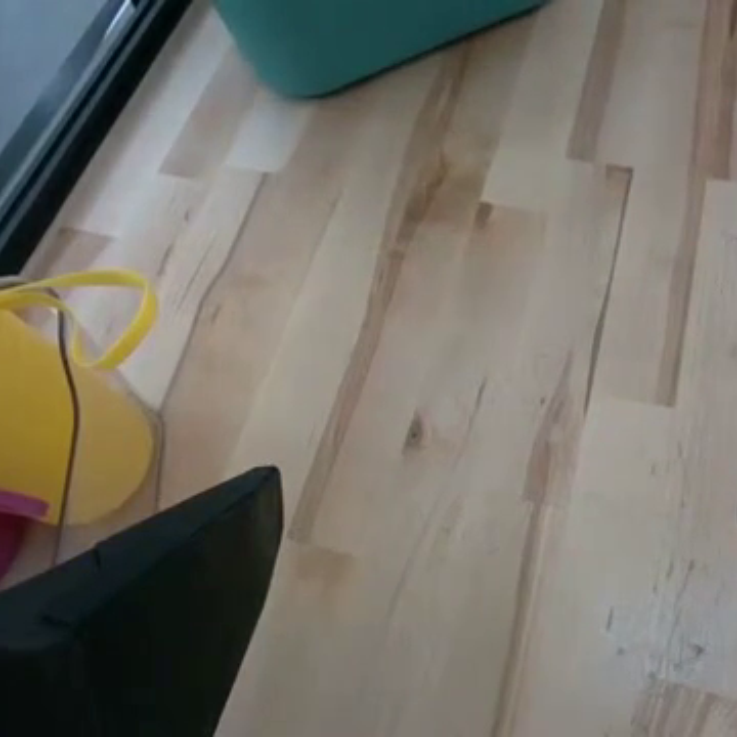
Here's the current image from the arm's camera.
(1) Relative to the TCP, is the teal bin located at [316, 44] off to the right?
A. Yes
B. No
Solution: B. No
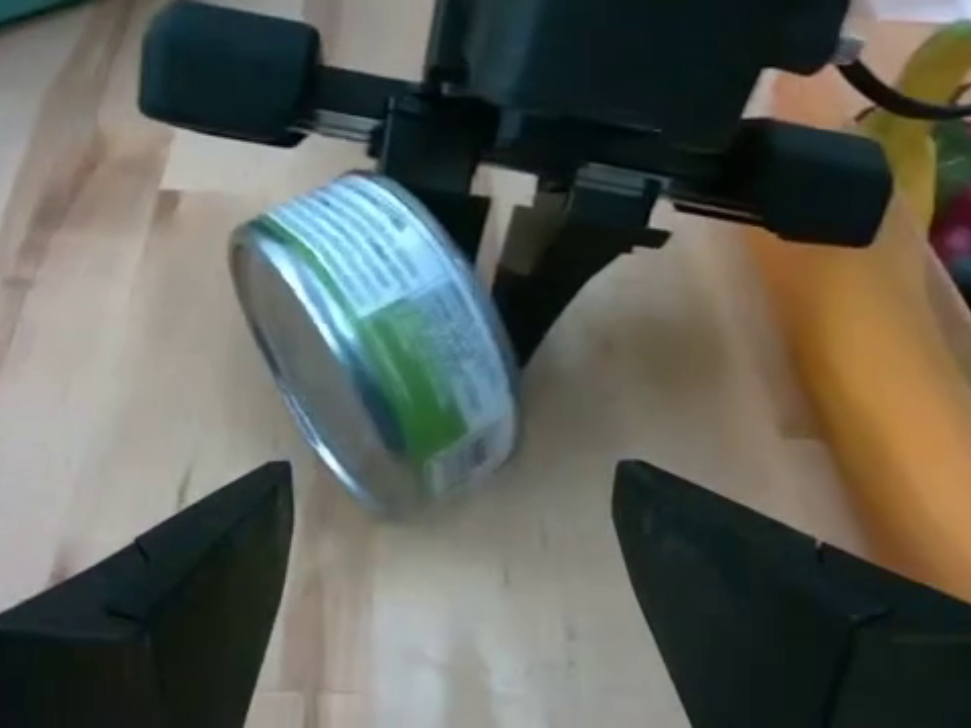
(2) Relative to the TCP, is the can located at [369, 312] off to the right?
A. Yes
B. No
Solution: B. No
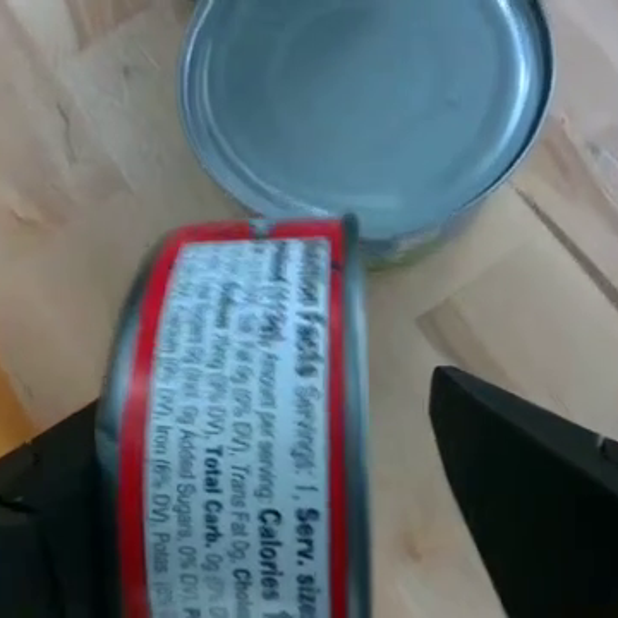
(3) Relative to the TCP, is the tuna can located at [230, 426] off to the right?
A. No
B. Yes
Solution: A. No
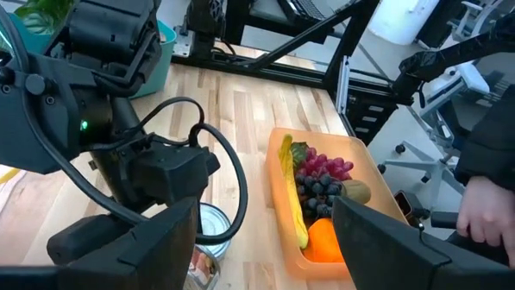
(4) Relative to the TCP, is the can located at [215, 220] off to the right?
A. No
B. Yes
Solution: A. No
